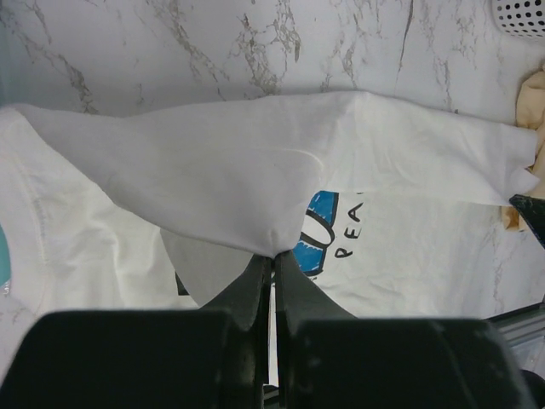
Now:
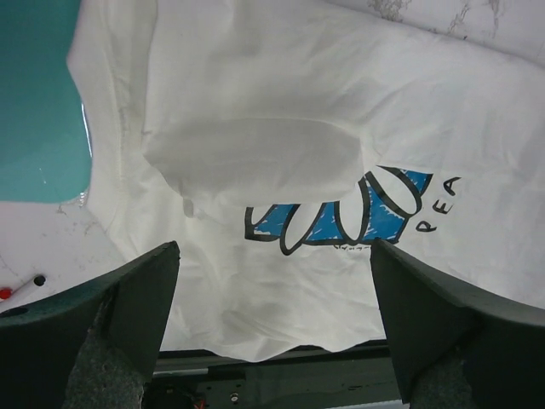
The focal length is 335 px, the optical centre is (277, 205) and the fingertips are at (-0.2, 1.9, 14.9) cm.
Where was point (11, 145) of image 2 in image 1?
out of view
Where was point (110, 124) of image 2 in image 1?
[25, 218]
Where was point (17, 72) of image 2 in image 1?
out of view
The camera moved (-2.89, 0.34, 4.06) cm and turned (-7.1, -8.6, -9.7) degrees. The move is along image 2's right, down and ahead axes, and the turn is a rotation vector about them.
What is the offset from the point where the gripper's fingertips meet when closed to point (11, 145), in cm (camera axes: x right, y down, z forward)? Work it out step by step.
In image 1: out of view, so can't triangulate
Depth ≈ 23.9 cm
Right of the camera ≈ -19.3 cm
Down from the camera ≈ -4.4 cm
From the fingertips = (right, down, depth) - fingertips = (-19.3, -4.4, 23.9) - (-0.2, 1.9, 14.9) = (-19.1, -6.3, 9.0) cm
Between the fingers? no
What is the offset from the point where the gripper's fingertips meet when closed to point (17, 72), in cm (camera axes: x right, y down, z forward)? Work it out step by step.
In image 1: out of view, so can't triangulate
Depth ≈ 21.9 cm
Right of the camera ≈ -17.2 cm
Down from the camera ≈ -8.8 cm
From the fingertips = (right, down, depth) - fingertips = (-17.2, -8.8, 21.9) - (-0.2, 1.9, 14.9) = (-17.0, -10.7, 7.0) cm
Between the fingers? no
